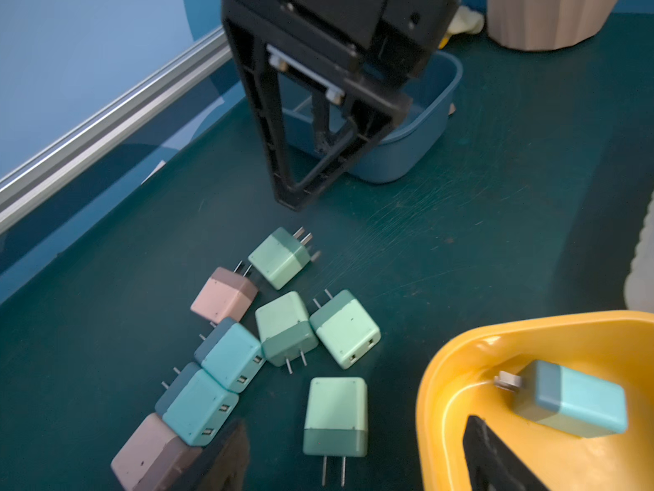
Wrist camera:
Q: Need depth of the blue bin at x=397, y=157 from the camera. [centimeters] No need to be exact. Don't use digits.
A: Twenty-eight centimetres.
Q: how do i move the hand so it points straight at the blue bin, left/right and up/down
[centimeters] No need to be exact. Don't use digits.
A: Right four centimetres, up five centimetres.
Q: How far is the yellow tray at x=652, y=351 from the end effector fingertips, in centimeters? No need to be exact. Don't use digits.
A: Seventeen centimetres.
